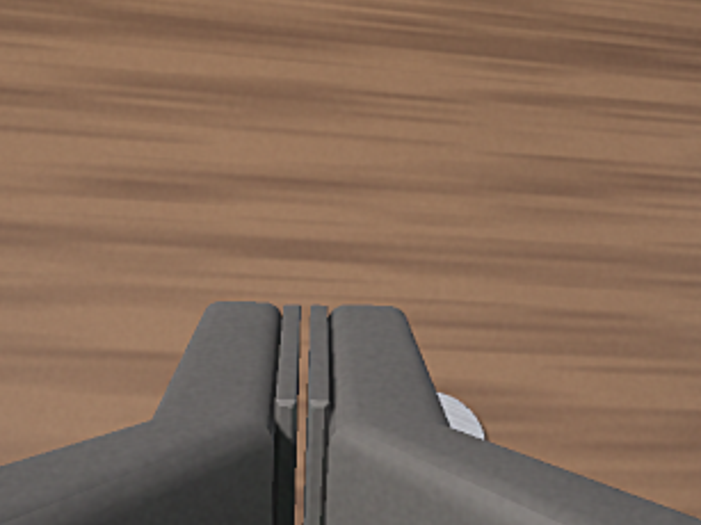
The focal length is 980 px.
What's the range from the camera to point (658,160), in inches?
9.8 inches
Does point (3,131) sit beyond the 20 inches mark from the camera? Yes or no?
no
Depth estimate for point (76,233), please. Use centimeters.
19.7 centimeters
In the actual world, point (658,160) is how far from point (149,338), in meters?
0.137 meters
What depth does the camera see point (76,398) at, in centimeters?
17.6 centimeters
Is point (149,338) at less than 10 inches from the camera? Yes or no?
yes
